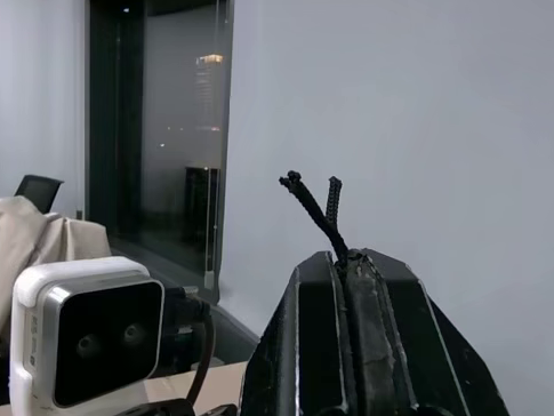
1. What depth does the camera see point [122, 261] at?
17.7 centimeters
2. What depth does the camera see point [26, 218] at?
112.7 centimeters
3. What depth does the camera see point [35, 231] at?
112.0 centimeters
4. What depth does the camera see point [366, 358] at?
6.3 centimeters
